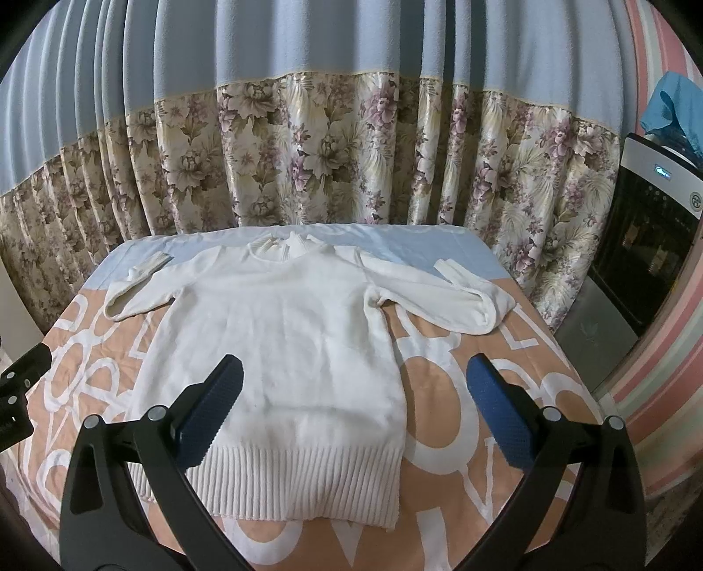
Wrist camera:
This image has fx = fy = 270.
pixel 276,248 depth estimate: 21.9 in
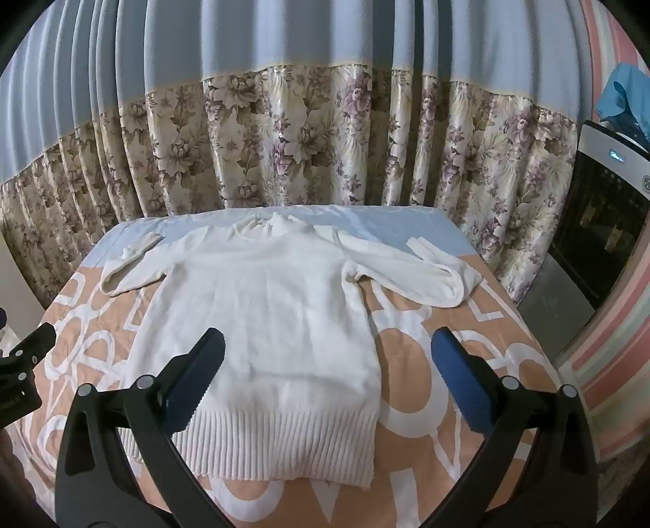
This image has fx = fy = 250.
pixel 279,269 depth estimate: 17.5 in
